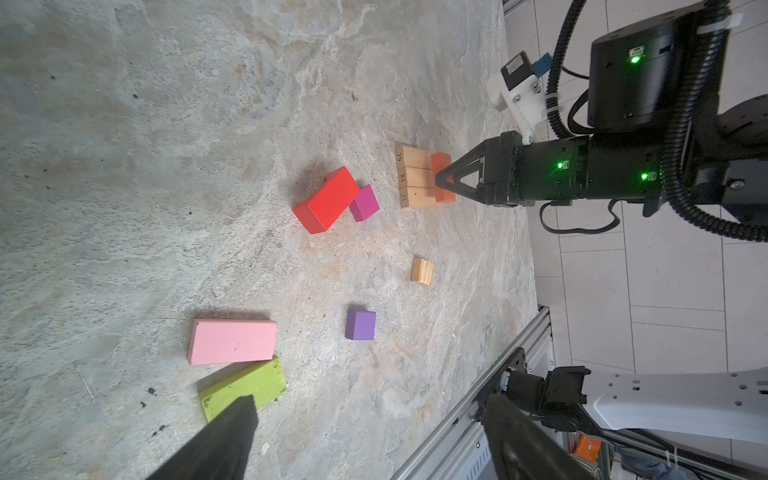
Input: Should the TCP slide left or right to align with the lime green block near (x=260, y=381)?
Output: Left!
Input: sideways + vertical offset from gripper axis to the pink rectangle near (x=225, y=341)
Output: Aligning the claw with the pink rectangle near (x=225, y=341) in the tool frame takes 10.8 centimetres to the left and 5.7 centimetres down.
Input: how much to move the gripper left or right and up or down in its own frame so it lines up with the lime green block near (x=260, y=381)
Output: Go 8.8 centimetres to the left and 9.6 centimetres down.
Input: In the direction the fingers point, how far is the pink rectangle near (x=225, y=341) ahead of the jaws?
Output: Roughly 9.5 centimetres ahead of the tips.
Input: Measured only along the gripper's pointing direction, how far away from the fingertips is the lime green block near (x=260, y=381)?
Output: About 9.4 centimetres, forward only.
